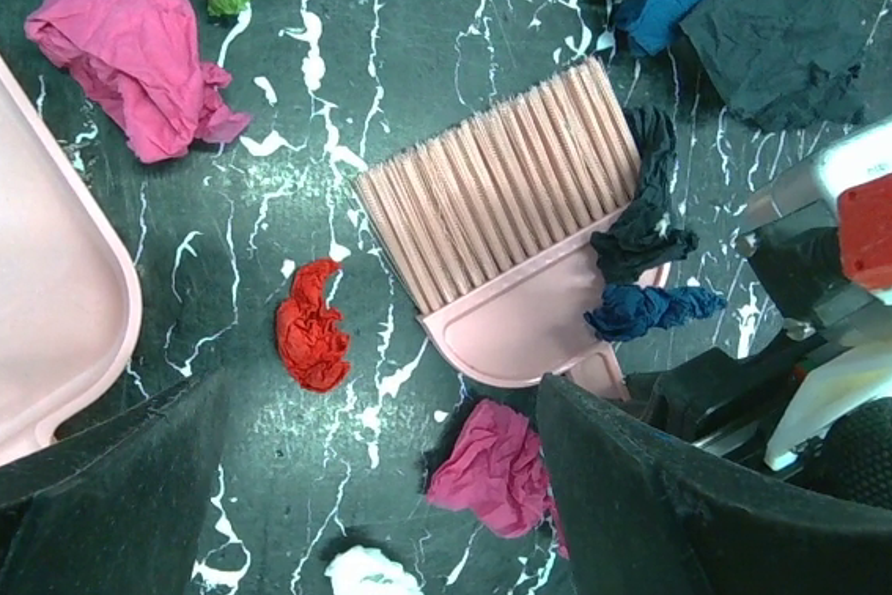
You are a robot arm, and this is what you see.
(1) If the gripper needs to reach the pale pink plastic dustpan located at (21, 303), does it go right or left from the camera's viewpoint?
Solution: left
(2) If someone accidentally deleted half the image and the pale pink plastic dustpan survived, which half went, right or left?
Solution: right
